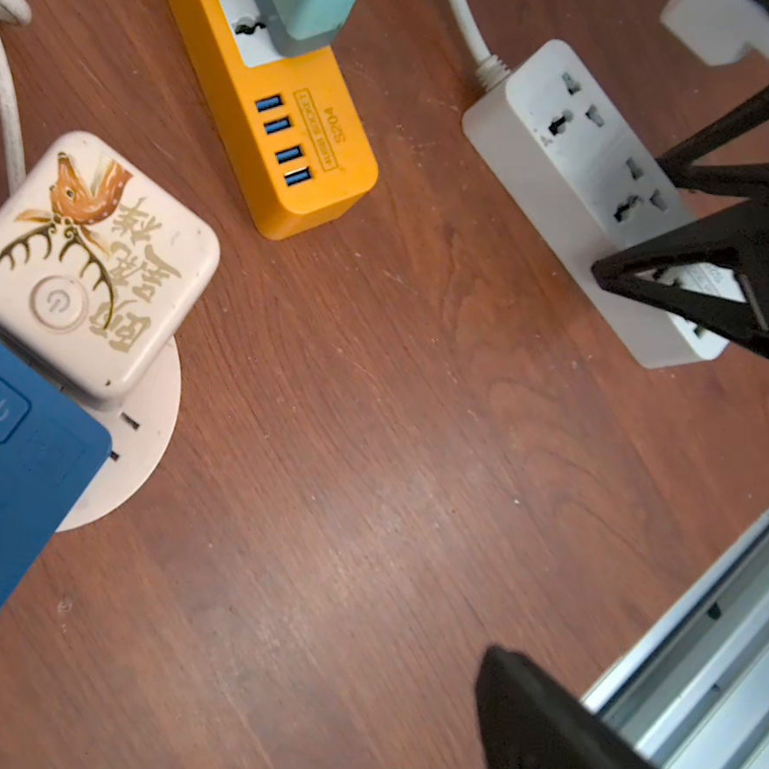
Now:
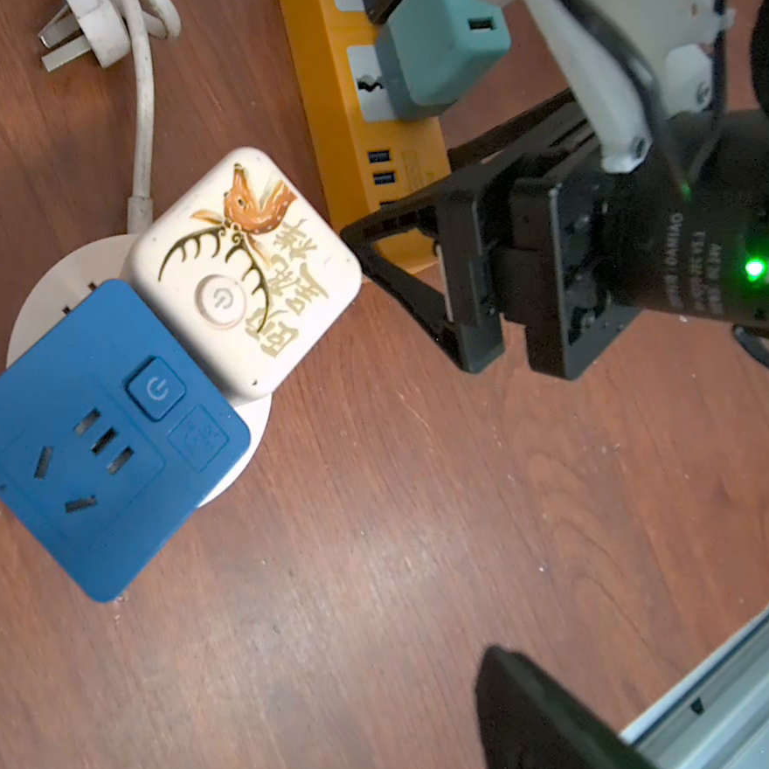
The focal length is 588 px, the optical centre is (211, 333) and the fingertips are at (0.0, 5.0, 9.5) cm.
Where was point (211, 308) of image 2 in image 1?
[46, 314]
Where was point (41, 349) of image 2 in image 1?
out of view
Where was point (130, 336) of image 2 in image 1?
out of view
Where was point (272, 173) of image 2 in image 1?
[102, 154]
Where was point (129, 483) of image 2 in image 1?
out of view
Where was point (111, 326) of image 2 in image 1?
out of view
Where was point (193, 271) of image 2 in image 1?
[24, 277]
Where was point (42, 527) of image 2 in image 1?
out of view
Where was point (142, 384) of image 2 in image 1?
out of view
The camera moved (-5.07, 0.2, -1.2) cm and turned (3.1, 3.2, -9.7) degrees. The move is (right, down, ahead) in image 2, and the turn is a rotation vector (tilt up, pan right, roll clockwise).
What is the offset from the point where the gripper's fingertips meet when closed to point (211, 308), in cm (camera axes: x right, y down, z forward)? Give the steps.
In image 1: (46, 314)
Lens distortion: small
Corrected for the turn = (46, 314) rotated by (-3.1, -3.2, 9.7) degrees = (13, 315)
Parallax in x = 13 - 211 = -198 px
Pixels from centre = 13 - 211 = -198 px
Depth = (focal length · move right - pixels from centre · move ahead) / parallax = (588 · (-5.07) - (-198) · (-1.2)) / (-198) = (-2981.16 - 237.6) / (-198) = -3218.76 / (-198) = 16.3 cm
Right of the camera = (x - centre x) · depth / focal length = (211 - 211) · 16.3 / 588 = 0.0 cm
Down from the camera = (y - centre y) · depth / focal length = (308 - 333) · 16.3 / 588 = -0.7 cm
Offset = (right, down, depth) - fingertips = (0.0, -0.7, 16.3) - (0.0, 5.0, 9.5) = (0.0, -5.7, 6.8) cm
Is that point where the fingertips would close? no
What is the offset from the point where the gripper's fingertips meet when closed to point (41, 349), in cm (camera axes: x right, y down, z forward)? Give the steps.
In image 1: out of view, so can't triangulate
Depth ≈ 15.0 cm
Right of the camera = (x - centre x) · depth / focal length = (41 - 211) · 15.0 / 588 = -4.3 cm
Down from the camera = (y - centre y) · depth / focal length = (349 - 333) · 15.0 / 588 = 0.4 cm
Offset = (right, down, depth) - fingertips = (-4.3, 0.4, 15.0) - (0.0, 5.0, 9.5) = (-4.3, -4.6, 5.5) cm
Is that point where the fingertips would close? no
